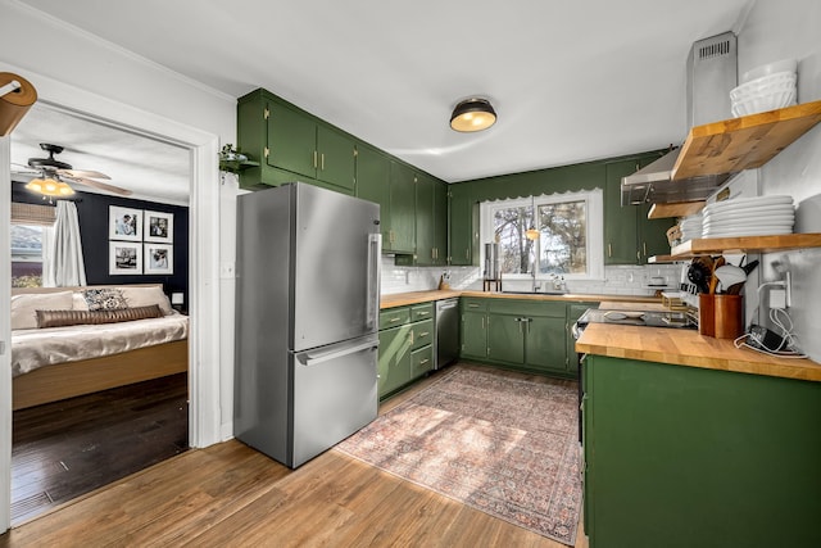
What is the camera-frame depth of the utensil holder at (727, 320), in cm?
145.7
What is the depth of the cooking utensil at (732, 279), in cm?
143.5
